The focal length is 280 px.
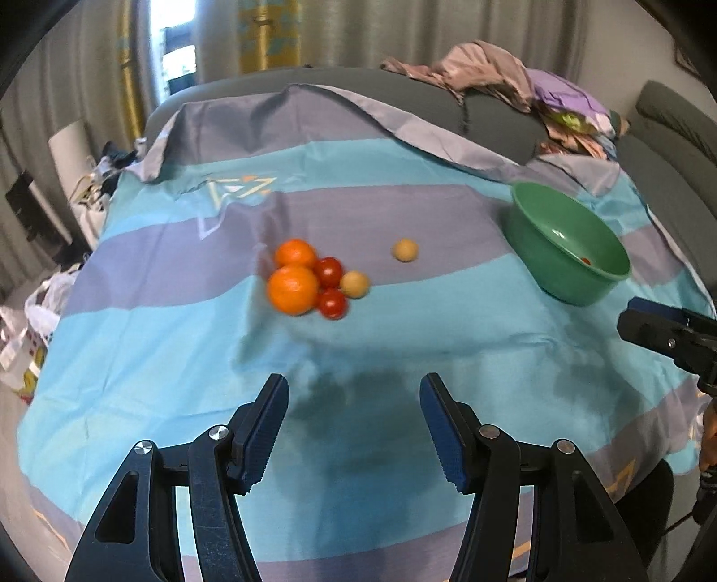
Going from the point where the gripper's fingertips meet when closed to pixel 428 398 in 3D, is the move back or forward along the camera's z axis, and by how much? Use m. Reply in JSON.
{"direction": "back", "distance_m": 0.026}

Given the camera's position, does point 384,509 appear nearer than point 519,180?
Yes

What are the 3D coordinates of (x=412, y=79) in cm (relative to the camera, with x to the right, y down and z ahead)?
(13.2, -54.4, 48.3)

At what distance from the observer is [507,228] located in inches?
12.44

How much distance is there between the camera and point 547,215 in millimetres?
351

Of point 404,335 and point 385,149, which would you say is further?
point 385,149

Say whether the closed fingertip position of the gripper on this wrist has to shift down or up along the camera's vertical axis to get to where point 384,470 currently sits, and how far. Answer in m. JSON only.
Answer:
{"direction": "down", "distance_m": 0.072}

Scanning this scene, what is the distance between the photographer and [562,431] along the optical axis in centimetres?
16.9

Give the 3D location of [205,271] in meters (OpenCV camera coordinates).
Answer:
(-0.172, -0.040, 0.278)

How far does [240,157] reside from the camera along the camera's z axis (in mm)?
490

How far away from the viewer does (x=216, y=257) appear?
0.292 meters

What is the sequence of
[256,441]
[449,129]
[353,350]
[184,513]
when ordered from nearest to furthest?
[256,441] → [184,513] → [353,350] → [449,129]

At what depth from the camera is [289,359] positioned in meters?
0.195

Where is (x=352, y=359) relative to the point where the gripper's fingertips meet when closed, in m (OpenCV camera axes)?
(-0.004, 0.007, 0.087)

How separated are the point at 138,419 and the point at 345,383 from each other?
7.14 inches

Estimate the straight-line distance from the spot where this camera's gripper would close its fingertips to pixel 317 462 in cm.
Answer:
7.8

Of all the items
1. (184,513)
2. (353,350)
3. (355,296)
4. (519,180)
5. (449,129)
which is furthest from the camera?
(449,129)

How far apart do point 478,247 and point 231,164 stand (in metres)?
0.494

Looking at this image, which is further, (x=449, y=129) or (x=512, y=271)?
(x=449, y=129)

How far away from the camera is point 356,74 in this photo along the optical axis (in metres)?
0.458

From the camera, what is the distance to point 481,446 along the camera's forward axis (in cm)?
6.9

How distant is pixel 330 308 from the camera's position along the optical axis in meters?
0.238

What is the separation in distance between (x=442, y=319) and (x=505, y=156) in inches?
23.05

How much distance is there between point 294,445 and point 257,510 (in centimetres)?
5.4

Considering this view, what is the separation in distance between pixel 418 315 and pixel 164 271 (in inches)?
11.75

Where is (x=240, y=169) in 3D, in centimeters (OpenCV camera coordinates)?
(-23.0, -27.1, 46.0)

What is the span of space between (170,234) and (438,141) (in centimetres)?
53.0
